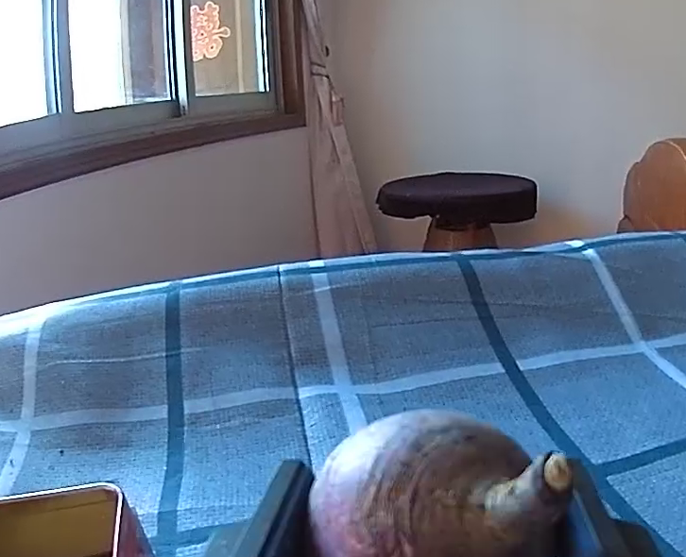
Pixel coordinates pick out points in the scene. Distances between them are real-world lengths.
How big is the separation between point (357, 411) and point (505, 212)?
5.972 feet

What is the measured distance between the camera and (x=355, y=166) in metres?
2.657

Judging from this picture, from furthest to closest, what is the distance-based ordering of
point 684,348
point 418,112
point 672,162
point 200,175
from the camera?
1. point 418,112
2. point 200,175
3. point 672,162
4. point 684,348

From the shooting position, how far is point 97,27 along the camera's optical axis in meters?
1.429

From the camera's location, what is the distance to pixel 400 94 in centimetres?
250.5

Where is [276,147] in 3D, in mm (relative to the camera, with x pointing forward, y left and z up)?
(2213, 267, 509)

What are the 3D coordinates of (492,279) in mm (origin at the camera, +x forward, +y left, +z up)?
(402, -106, 0)

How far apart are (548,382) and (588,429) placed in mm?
51

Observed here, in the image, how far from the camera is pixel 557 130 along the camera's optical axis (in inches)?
90.56

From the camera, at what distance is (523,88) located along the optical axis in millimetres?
2302

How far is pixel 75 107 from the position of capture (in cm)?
134.6

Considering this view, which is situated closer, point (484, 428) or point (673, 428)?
point (484, 428)

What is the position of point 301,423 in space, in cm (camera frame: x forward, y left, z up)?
(31.7, 2.4, -8.1)

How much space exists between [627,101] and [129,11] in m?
1.931

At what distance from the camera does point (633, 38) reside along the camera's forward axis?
80.57 inches

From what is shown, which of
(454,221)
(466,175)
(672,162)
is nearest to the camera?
(672,162)

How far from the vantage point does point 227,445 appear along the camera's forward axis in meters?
0.308

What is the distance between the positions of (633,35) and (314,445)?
239.4cm

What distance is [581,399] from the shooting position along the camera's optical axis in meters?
0.318

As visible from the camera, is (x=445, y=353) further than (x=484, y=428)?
Yes

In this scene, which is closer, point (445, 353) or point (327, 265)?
point (445, 353)

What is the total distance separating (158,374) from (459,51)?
2345 millimetres

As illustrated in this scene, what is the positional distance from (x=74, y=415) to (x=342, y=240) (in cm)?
219.4
